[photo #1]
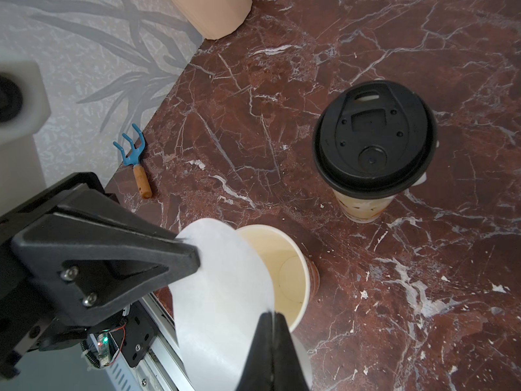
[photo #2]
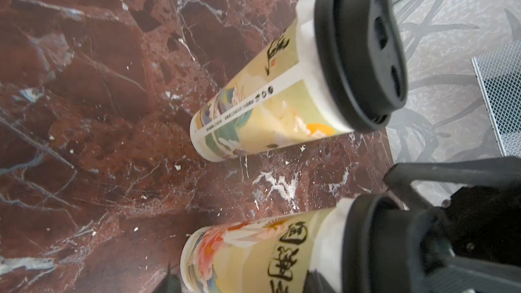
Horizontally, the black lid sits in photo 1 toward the right.
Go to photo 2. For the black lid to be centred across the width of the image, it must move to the left.
